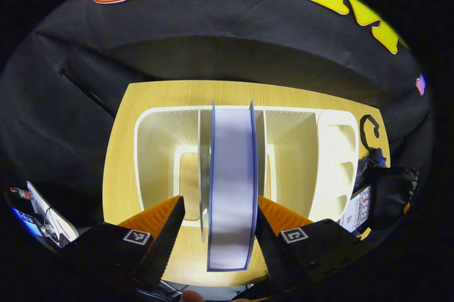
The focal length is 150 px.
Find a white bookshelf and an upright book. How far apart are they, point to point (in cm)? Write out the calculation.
White bookshelf: pixel (162, 144), depth ≈ 25.9 cm
Upright book: pixel (231, 190), depth ≈ 11.4 cm
Gap in the image plane ≈ 11.7 cm
Depth gap = 25.9 - 11.4 = 14.5 cm
Distance = √(gap in the image plane² + depth gap²) = √(11.7² + 14.5²) = 18.6 cm
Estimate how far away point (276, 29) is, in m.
0.210
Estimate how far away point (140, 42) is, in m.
0.250
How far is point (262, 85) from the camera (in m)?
0.403
